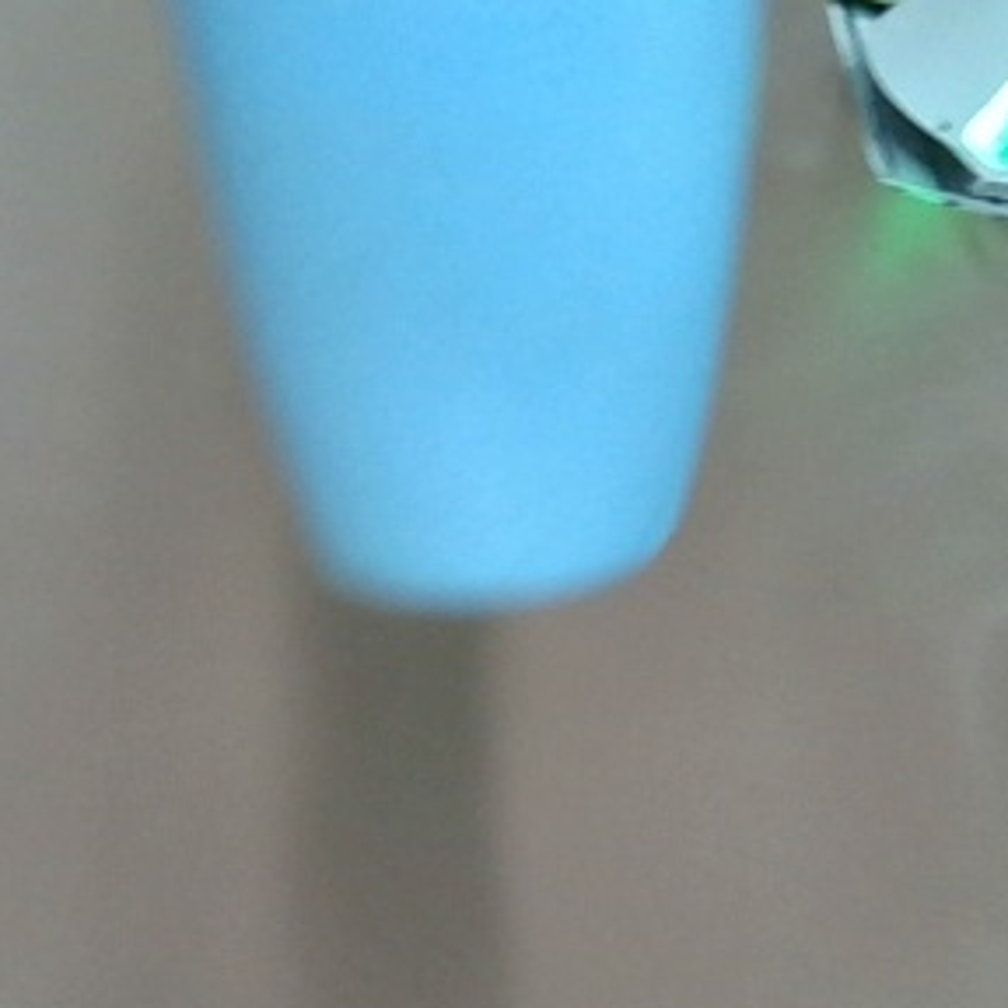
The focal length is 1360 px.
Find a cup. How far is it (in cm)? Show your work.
Location: (477, 183)
Edge pixels: (222, 220), (740, 220)
Span in pixels = 740 - 222 = 518 px
Real span: about 8.8 cm
Depth = focal length * real span / span in pixels = 1360 * 8.8 / 518 = 23.1 cm
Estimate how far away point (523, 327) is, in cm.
22.5
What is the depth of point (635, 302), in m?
0.23
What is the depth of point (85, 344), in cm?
59.4
